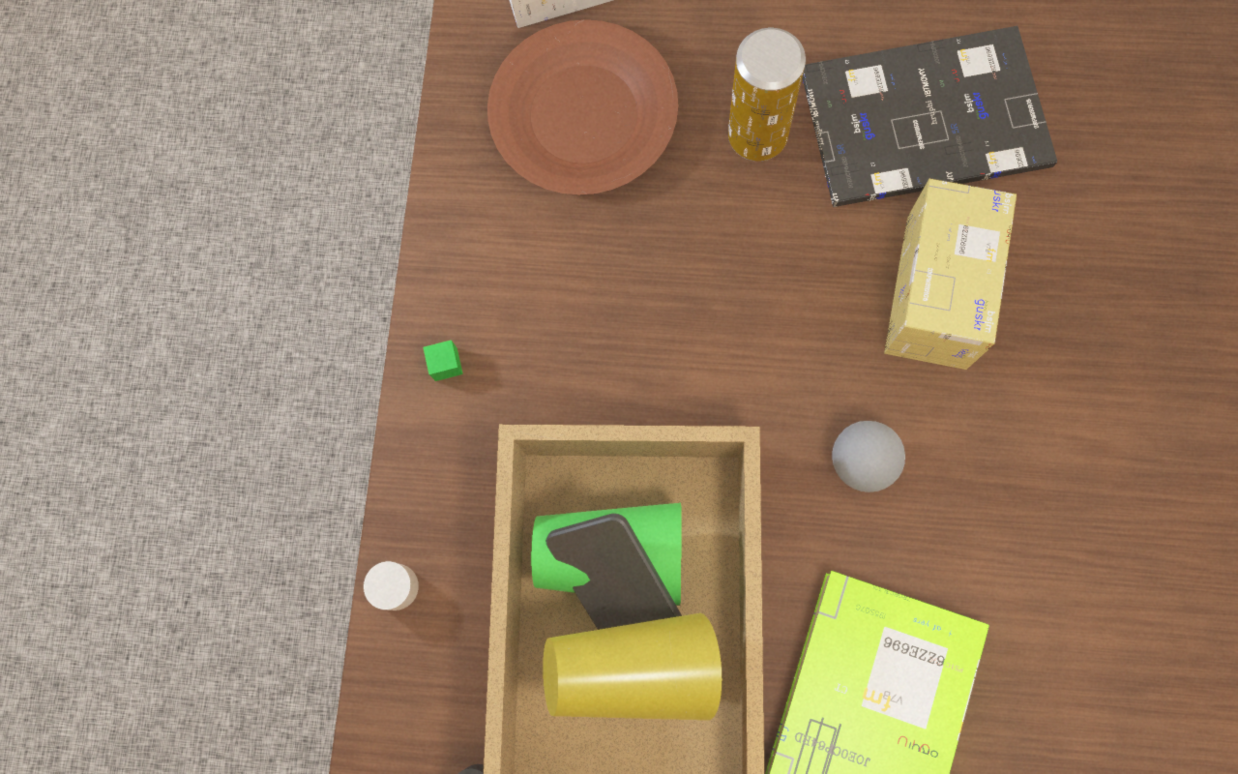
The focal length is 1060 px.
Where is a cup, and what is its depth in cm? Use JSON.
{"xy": [635, 671], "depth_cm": 72.2}
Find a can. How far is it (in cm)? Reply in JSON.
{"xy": [765, 93], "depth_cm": 82.0}
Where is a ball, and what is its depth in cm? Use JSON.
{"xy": [869, 456], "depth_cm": 82.1}
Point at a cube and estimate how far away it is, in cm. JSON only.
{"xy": [443, 360], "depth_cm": 88.8}
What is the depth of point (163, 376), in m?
1.817
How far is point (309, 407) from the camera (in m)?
1.792
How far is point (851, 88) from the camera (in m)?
0.940
